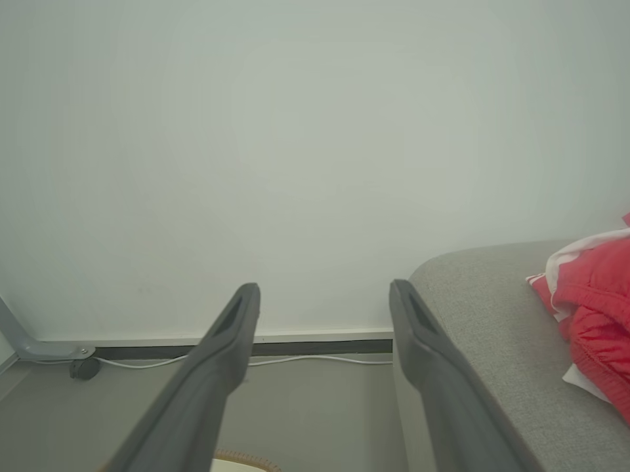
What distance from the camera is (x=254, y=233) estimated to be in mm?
645

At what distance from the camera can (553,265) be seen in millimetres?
275

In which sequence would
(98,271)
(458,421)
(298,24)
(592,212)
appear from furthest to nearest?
(98,271) > (592,212) > (298,24) > (458,421)

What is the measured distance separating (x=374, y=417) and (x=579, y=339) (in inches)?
19.19

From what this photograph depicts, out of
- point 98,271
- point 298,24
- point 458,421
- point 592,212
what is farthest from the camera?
point 98,271

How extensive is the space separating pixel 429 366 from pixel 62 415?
0.92m

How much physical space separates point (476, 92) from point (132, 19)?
542mm

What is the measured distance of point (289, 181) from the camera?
0.59 meters

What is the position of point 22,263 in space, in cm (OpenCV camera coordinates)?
(-66.0, 6.3, 71.7)

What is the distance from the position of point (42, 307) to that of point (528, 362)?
3.236 feet

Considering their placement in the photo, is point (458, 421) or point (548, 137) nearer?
point (458, 421)

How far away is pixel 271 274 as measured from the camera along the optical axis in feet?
2.26

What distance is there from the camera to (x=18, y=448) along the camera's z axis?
0.63m

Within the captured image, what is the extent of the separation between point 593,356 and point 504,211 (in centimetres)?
43.1

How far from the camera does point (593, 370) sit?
208 mm

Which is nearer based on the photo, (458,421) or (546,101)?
(458,421)

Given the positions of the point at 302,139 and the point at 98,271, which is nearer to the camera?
the point at 302,139

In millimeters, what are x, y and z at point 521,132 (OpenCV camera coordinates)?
(336, -169, 516)

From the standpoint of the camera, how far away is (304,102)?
1.720 ft

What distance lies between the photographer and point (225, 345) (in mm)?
80

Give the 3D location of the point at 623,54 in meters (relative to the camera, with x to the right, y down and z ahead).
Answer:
(0.454, -0.268, 0.447)

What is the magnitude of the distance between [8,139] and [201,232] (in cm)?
38.9

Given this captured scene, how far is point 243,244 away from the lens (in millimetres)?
660
